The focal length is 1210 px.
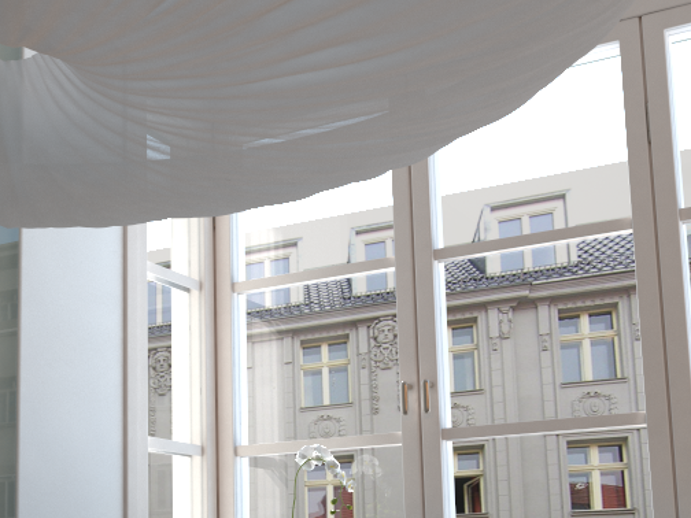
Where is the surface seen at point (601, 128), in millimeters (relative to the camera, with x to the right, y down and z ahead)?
(5895, -2989, 29487)

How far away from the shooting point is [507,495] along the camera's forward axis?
60.8 m

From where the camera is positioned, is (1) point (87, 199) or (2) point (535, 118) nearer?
(1) point (87, 199)

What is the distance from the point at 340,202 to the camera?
31.9 meters

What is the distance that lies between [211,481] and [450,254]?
101 cm

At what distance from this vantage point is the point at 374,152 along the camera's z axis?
5.03 feet

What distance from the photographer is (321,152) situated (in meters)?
1.49

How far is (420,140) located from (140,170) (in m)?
0.35

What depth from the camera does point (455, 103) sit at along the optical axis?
1.43m

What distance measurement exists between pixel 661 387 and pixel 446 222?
6172 cm

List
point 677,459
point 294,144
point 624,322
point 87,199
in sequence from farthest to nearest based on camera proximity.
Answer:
point 624,322, point 677,459, point 87,199, point 294,144

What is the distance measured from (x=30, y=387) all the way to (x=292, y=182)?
5.40 ft

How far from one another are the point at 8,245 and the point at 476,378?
60.5m

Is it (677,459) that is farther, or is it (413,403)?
(413,403)

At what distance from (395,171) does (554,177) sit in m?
59.7

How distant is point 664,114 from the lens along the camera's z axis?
3413 mm

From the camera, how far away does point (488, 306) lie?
63.2m

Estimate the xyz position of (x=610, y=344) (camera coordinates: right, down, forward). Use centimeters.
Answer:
(1272, 420, 5999)

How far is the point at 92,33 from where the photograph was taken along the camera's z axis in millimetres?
1127

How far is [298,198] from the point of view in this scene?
5.74 feet

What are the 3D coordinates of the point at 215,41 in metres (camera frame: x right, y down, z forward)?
(-0.12, -0.20, 1.16)

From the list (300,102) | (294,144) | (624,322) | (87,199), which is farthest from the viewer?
(624,322)
